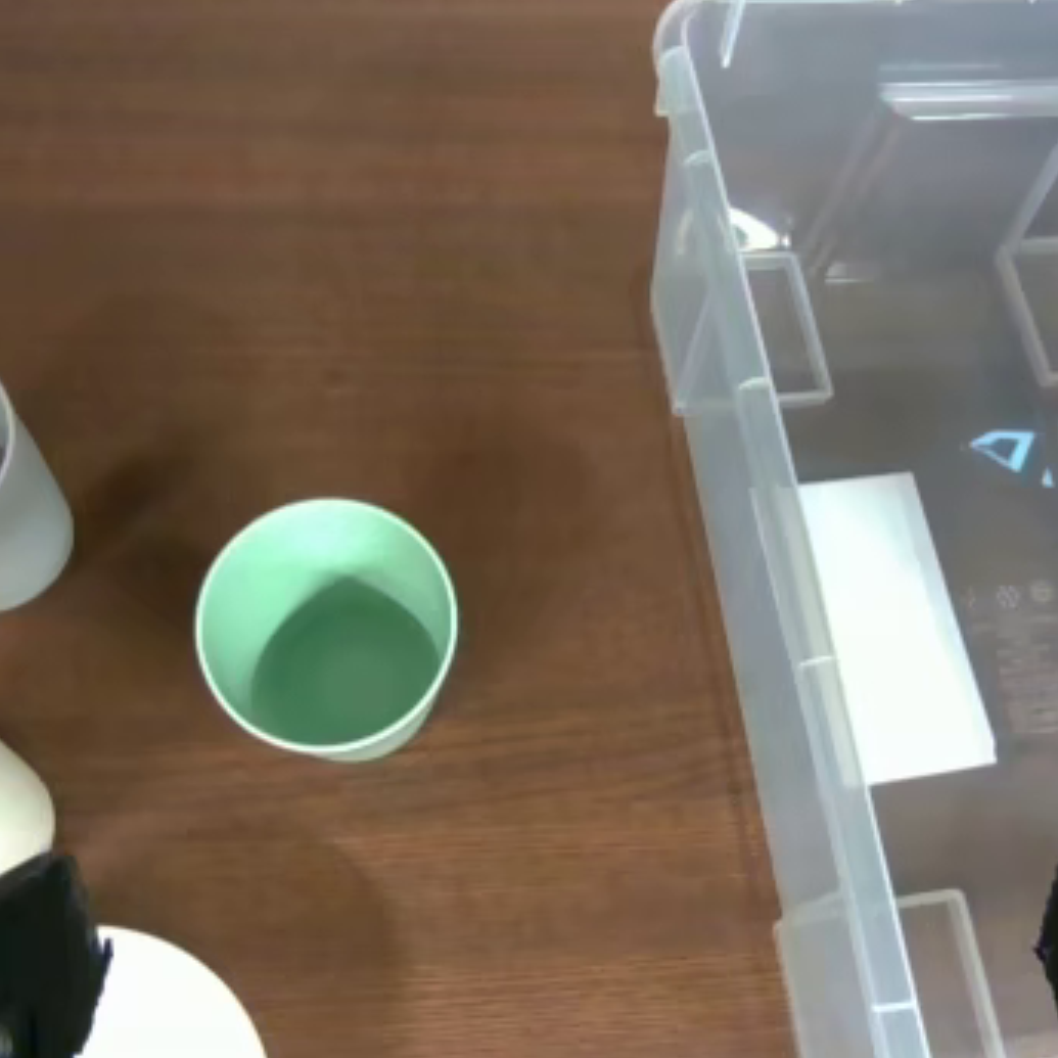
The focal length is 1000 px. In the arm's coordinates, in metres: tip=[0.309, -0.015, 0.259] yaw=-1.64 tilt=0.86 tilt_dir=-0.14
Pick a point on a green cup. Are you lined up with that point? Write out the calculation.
Green cup: at (323, 596)
Where the gripper would land if lowered straight down: (508, 952)
Gap right in the picture ≈ -0.072 m
Gap up in the picture ≈ 0.118 m
Picture right, in the arm's axes = (cos(yaw), sin(yaw)) = (cos(-1.64), sin(-1.64)) = (-0.069, -0.998)
Picture up, in the arm's axes = (-sin(yaw), cos(yaw)) = (0.998, -0.069)
Move = gap right · picture right + gap up · picture up = -0.072 · (-0.069, -0.998) + 0.118 · (0.998, -0.069) = (0.123, 0.064) m
New position = tip + move = (0.309, -0.015) + (0.123, 0.064) = (0.432, 0.049) m
Distance to move = √(0.123² + 0.064²) = 0.139 m
Lined up (within 0.02 m)? 0.139 ≥ 0.02, so no
